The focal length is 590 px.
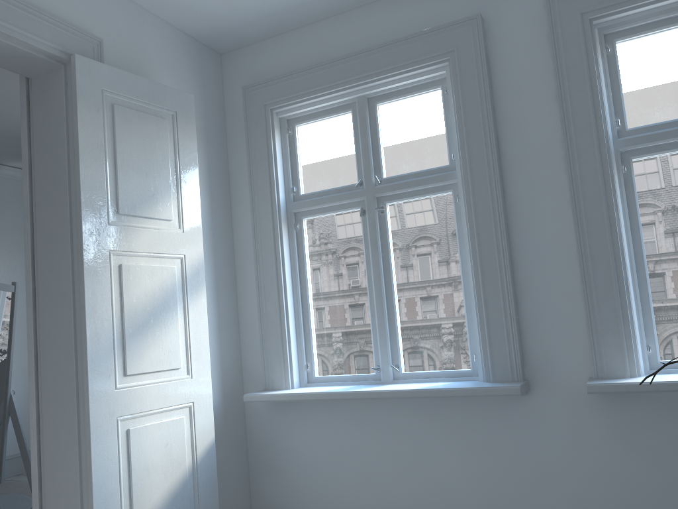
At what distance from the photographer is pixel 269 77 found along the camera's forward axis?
11.2 feet

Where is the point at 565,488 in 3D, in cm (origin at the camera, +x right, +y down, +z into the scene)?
(102, 100, 265)

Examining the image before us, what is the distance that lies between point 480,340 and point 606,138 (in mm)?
1077

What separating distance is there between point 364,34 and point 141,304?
6.12 feet

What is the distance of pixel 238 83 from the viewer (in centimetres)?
359

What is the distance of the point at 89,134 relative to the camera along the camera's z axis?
2.56m

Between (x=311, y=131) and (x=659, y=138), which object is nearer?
(x=659, y=138)

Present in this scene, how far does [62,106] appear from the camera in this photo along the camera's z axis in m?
2.58

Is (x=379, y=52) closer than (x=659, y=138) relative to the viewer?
No

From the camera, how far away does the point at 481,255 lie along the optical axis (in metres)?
2.81

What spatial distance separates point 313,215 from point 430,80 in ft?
3.18

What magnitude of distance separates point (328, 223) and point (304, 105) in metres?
0.69

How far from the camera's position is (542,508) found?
8.81ft

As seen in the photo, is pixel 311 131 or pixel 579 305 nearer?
pixel 579 305

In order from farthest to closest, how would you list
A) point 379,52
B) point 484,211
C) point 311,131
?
point 311,131 > point 379,52 > point 484,211

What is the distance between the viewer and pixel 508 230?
2.82 m

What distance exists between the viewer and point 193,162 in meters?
3.03

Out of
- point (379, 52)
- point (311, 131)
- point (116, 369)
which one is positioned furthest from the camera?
point (311, 131)

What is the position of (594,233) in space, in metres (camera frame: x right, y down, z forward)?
(1.13, -0.14, 2.59)

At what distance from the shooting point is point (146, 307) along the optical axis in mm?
2689

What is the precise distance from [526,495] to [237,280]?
6.35ft

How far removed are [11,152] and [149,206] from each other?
3.13m

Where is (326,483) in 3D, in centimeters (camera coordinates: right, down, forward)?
(-7, 118, 317)
